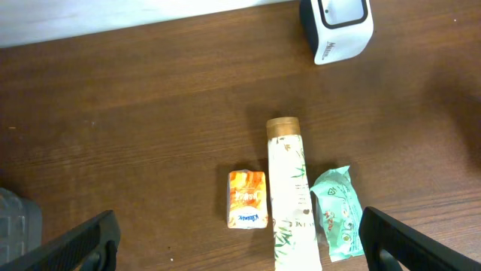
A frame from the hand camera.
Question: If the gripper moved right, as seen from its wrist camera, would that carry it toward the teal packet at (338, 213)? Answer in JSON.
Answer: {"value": "yes"}

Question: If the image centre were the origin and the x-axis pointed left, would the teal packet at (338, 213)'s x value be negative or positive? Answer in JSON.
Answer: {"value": "negative"}

